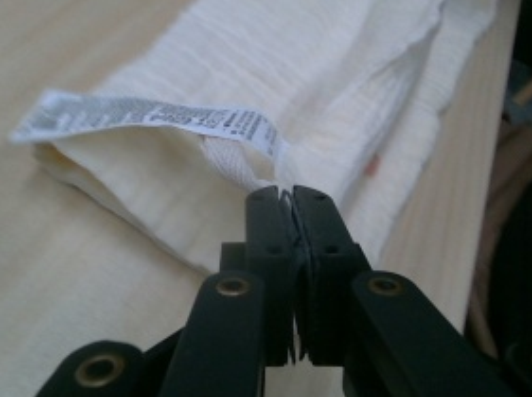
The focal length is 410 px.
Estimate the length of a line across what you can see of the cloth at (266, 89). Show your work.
True size ≈ 13.8 cm
Edge pixels: (161, 38), (421, 165)
Size in pixels = √((421 − 161)² + (165 − 38)²) = 289 px
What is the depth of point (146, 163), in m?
0.141
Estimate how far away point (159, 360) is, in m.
0.062
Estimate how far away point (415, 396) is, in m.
0.049
